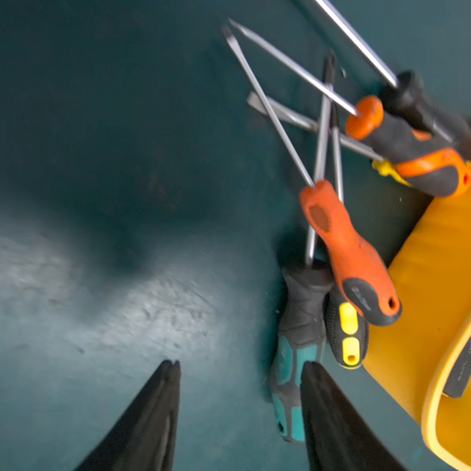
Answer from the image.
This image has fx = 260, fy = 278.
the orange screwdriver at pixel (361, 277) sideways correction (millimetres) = 60 to the right
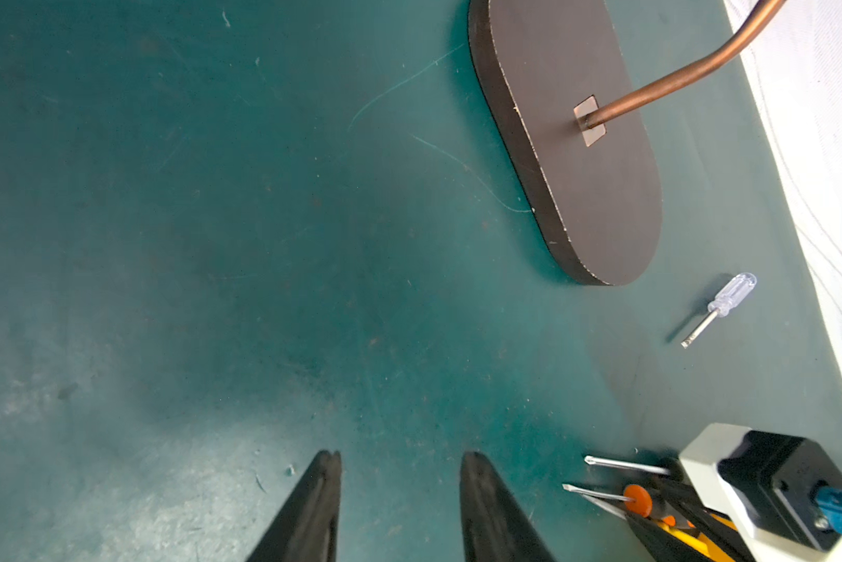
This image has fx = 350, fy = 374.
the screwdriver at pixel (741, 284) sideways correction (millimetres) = 340 to the right
